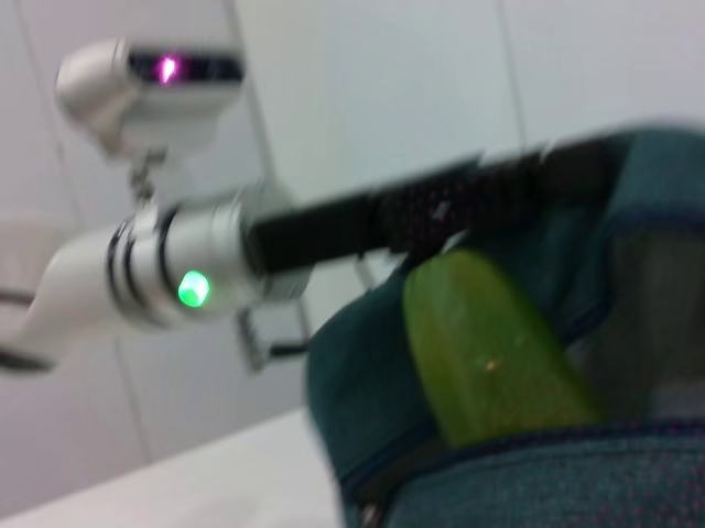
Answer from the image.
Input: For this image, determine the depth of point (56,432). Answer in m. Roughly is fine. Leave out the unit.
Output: 1.3
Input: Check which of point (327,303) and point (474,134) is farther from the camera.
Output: point (327,303)
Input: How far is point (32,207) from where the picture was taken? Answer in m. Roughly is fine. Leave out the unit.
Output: 1.2
